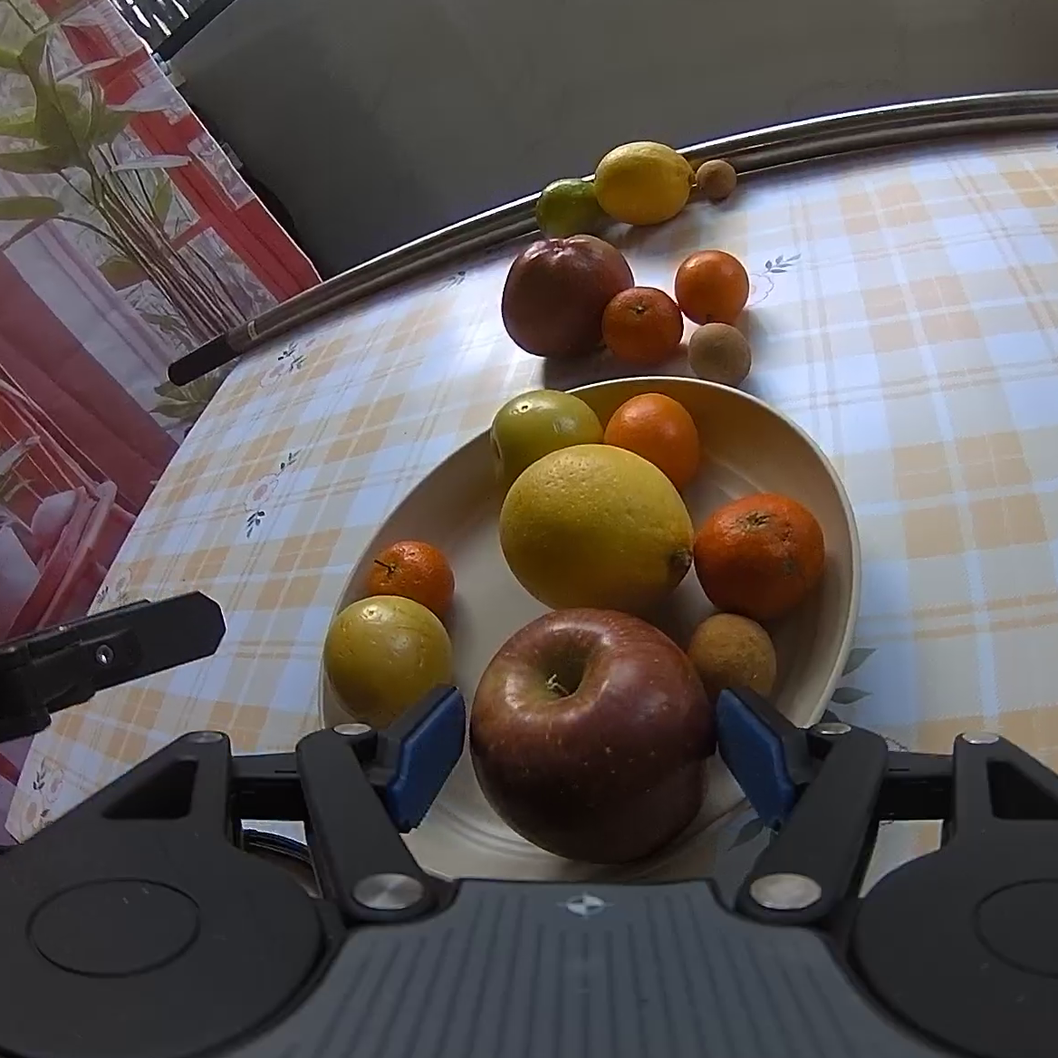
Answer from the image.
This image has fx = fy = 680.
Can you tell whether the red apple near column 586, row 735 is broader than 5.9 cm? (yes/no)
No.

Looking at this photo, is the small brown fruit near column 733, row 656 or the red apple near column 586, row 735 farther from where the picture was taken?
The small brown fruit.

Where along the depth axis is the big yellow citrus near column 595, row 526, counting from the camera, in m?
Around 0.195 m.

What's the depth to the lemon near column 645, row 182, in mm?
Around 378 mm.

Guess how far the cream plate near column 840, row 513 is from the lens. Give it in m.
Around 0.190 m.

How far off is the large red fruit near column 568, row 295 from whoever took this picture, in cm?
Around 31.2 cm.

